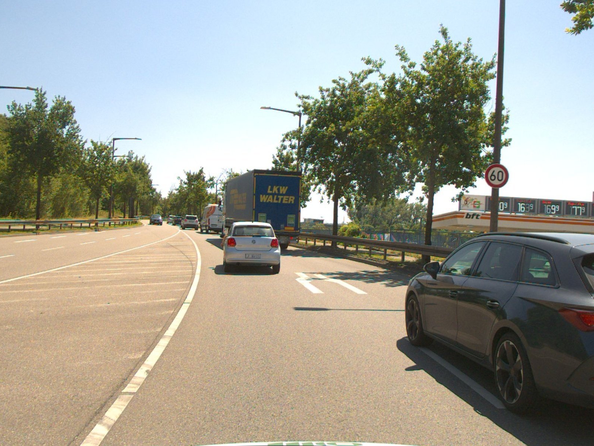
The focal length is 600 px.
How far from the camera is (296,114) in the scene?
40.6 meters

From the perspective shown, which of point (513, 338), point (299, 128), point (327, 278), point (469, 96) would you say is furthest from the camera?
point (299, 128)

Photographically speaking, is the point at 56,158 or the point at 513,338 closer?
the point at 513,338

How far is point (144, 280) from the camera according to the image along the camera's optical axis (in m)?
14.8

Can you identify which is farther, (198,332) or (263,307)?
(263,307)

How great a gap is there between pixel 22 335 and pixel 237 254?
31.1 feet

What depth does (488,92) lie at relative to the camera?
18859 millimetres

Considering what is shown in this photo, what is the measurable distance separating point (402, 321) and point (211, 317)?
3.00 m

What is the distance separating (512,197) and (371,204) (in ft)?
46.9

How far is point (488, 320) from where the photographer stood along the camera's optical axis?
5.52 metres

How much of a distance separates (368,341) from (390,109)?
14.0m

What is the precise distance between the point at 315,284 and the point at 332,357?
8.01 m

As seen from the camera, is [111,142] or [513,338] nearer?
[513,338]

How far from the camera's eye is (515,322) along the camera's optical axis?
507 cm

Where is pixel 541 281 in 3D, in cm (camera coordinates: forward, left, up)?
(502, -203, -46)

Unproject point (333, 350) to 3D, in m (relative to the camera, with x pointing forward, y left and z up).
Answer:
(7.18, -0.43, -1.45)

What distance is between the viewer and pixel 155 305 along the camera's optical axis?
418 inches

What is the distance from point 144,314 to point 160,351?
9.62 ft

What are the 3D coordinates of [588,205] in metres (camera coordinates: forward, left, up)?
(39.96, -19.20, 1.07)

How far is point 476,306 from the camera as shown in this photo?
5938 mm

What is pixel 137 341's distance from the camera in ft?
24.5

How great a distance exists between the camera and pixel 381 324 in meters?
9.28

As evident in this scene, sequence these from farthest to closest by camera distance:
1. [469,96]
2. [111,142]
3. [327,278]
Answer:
[111,142]
[469,96]
[327,278]
